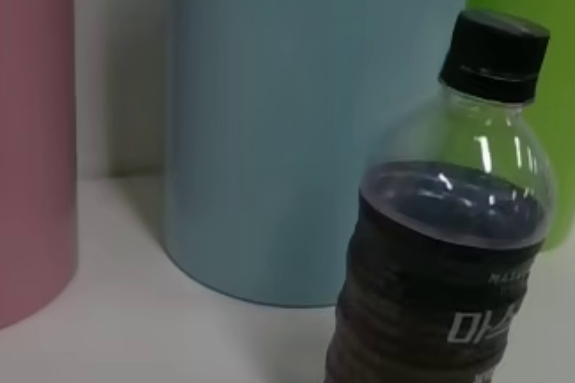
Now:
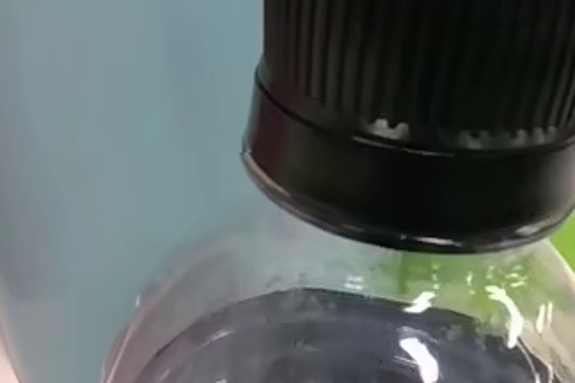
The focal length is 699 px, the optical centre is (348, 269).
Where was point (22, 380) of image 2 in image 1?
[180, 263]
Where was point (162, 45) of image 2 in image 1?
[327, 59]
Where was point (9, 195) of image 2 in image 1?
[219, 135]
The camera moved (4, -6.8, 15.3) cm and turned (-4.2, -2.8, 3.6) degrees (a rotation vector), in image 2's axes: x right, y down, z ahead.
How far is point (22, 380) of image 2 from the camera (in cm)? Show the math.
Match in image 1: (180, 263)
Lens distortion: small
Corrected for the turn = (180, 263) rotated by (4.2, 2.8, -3.6) degrees = (214, 221)
Shift in x = 214 - 22 = 192 px
Pixels from centre = 214 - 348 = -134 px
Depth = (focal length * move right - pixels from centre * move ahead) / shift = (699 * 4 - (-134) * 15.3) / 192 = (2796 - (-2050.2)) / 192 = 4846.2 / 192 = 25.2 cm
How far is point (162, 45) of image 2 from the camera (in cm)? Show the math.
Match in image 1: (327, 59)
Lens distortion: small
Corrected for the turn = (327, 59) rotated by (4.2, 2.8, -3.6) degrees = (346, 3)
Shift in x = 346 - 162 = 184 px
Pixels from centre = 346 - 348 = -2 px
Depth = (focal length * move right - pixels from centre * move ahead) / shift = (699 * 4 - (-2) * 15.3) / 184 = (2796 - (-30.6)) / 184 = 2826.6 / 184 = 15.4 cm
